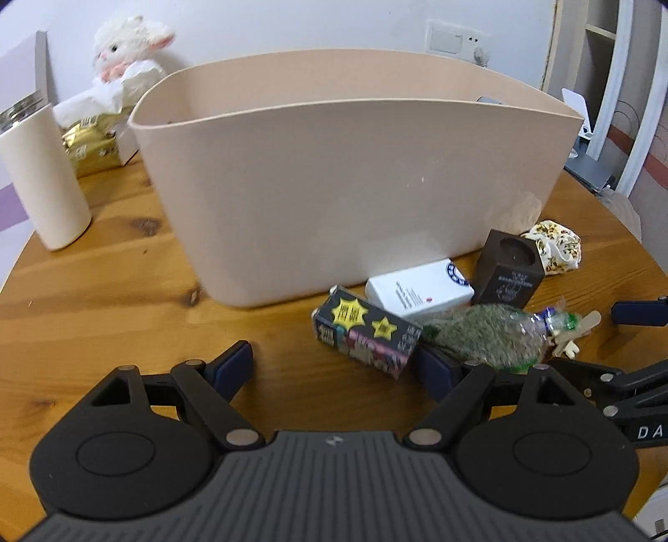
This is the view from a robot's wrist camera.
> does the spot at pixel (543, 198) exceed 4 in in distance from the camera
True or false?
True
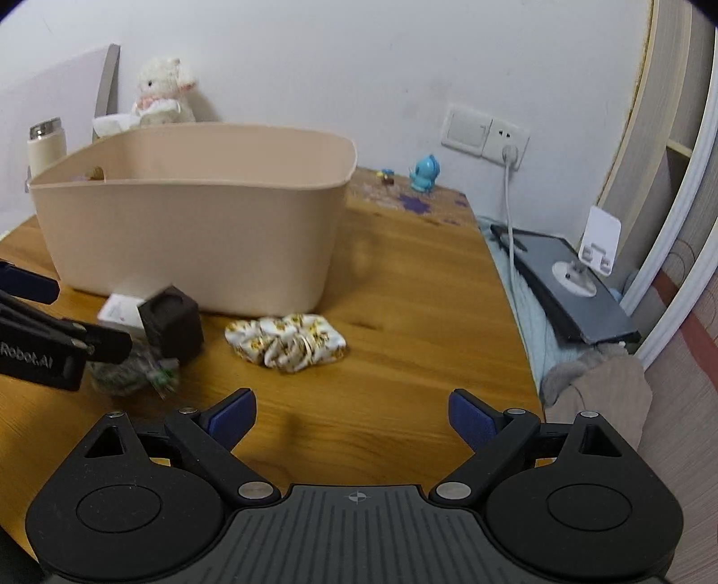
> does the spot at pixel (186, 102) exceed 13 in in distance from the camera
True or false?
True
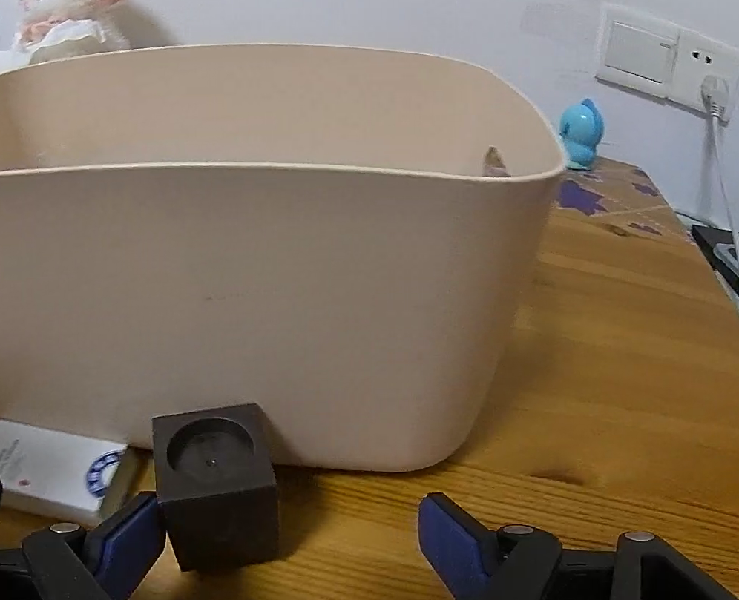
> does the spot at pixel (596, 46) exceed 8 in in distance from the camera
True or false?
True
